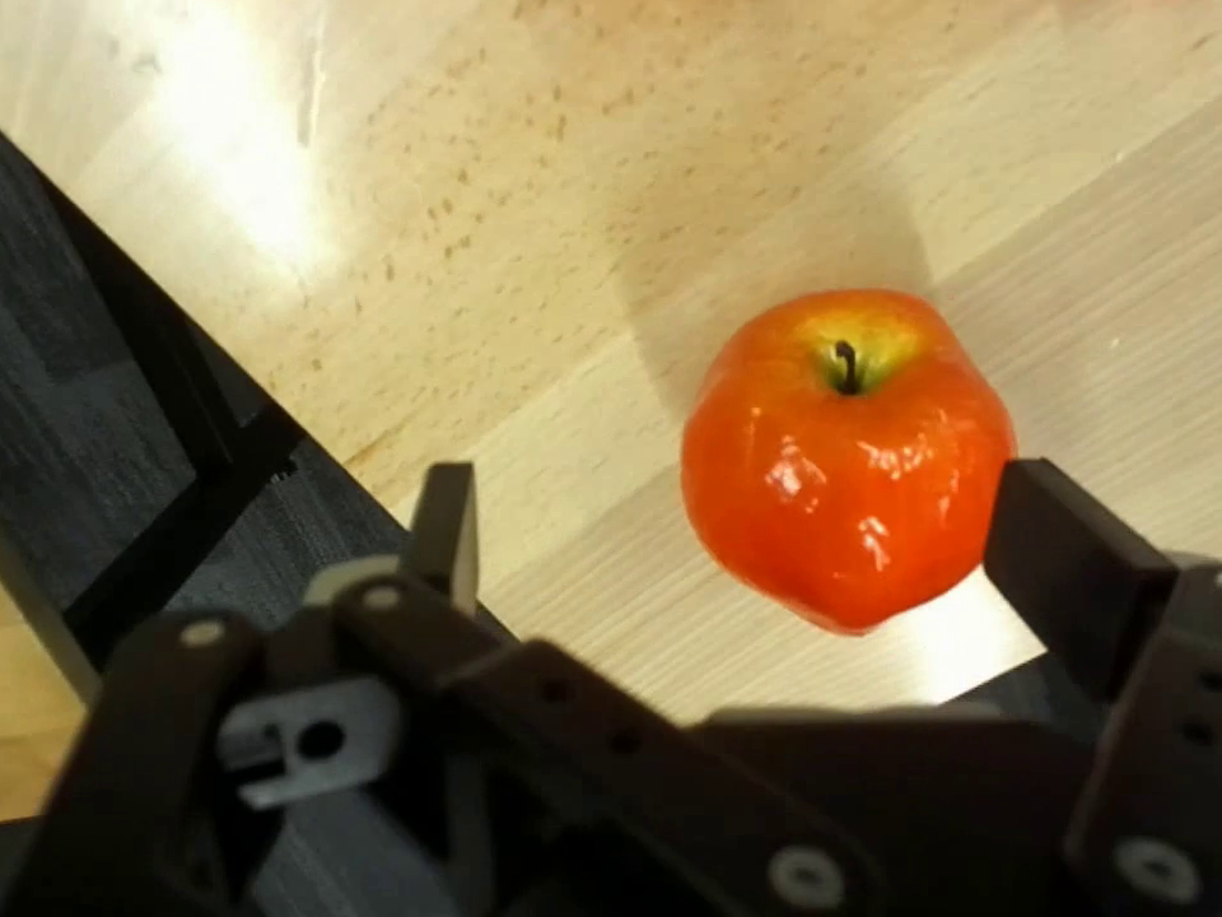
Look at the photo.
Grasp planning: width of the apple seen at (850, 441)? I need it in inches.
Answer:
2.8 inches
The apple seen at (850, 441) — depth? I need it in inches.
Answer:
7.8 inches
